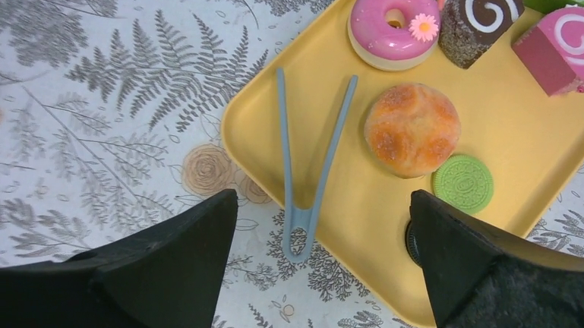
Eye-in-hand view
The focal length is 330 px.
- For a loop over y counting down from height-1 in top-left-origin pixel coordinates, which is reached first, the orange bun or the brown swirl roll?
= the orange bun
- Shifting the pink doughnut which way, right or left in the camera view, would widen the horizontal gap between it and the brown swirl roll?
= left
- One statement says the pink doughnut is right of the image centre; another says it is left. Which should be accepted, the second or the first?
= the first
